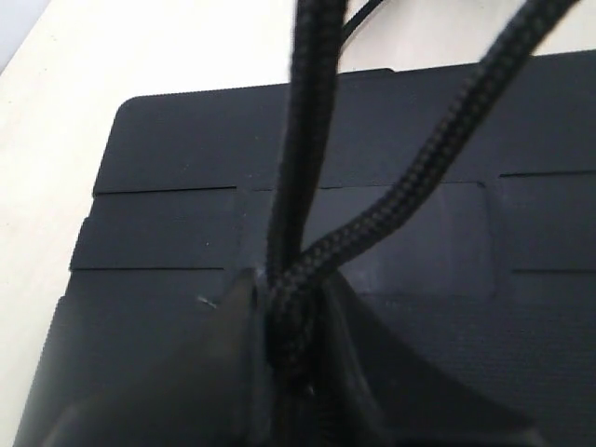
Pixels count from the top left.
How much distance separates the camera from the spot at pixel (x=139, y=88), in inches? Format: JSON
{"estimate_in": 13.4}
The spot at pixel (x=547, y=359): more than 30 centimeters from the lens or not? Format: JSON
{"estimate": false}
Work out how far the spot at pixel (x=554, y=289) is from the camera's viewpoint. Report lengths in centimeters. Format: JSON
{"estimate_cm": 14.9}
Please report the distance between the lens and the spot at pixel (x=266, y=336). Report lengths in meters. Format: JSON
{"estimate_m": 0.106}
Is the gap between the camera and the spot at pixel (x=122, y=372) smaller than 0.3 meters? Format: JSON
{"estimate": true}
